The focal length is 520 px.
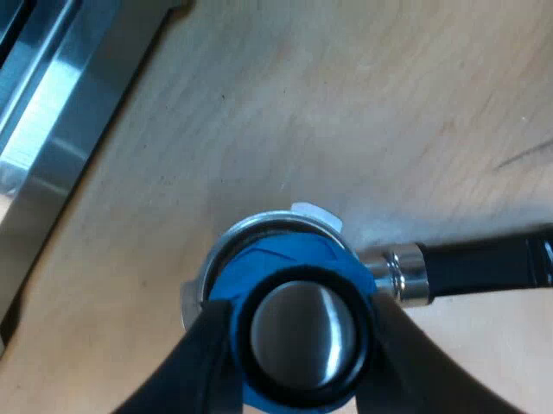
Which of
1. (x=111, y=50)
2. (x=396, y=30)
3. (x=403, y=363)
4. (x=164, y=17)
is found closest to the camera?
(x=403, y=363)

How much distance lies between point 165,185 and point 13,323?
9.5cm

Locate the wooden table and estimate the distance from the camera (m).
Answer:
(346,112), 0.247 m

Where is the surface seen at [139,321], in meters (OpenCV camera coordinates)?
(-0.067, 0.047, 0.243)

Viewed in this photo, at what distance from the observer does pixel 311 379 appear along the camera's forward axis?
0.289 feet

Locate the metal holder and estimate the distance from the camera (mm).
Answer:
(285, 226), 181 mm

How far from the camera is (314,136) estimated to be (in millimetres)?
247

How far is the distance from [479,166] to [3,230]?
202 mm

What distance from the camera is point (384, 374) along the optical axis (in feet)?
0.305

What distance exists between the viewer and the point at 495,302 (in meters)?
0.239

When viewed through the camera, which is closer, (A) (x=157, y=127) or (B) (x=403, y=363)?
(B) (x=403, y=363)

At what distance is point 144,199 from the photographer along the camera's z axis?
0.811ft

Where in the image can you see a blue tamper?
(298, 332)

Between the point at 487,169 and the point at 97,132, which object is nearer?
the point at 97,132

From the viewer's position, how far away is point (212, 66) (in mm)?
250

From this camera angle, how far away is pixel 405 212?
0.243 metres

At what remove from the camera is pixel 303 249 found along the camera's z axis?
0.142m

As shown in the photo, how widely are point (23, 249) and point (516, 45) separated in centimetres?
23.5

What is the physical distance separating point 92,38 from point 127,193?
74mm

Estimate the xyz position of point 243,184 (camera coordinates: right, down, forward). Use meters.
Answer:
(-0.019, -0.017, 0.246)
